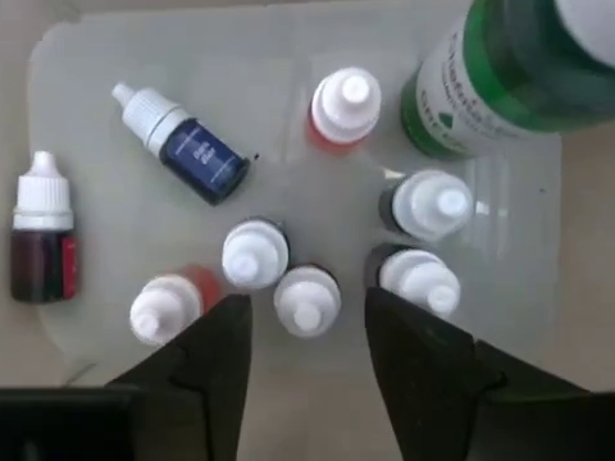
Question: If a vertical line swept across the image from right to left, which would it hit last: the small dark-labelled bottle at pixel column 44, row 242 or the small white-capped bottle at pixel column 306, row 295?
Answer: the small dark-labelled bottle

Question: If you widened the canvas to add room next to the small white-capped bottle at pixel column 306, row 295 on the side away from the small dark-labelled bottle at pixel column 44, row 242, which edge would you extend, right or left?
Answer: right

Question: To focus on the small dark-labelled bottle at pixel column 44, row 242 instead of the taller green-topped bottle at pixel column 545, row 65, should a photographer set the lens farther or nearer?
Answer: farther

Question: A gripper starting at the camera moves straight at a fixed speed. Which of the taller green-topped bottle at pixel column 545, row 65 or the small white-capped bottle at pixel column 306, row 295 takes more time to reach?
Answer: the small white-capped bottle

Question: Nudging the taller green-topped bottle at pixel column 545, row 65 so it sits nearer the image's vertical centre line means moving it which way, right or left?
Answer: left

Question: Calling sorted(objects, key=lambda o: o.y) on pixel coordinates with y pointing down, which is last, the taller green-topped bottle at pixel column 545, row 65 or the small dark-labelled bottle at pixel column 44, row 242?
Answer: the small dark-labelled bottle

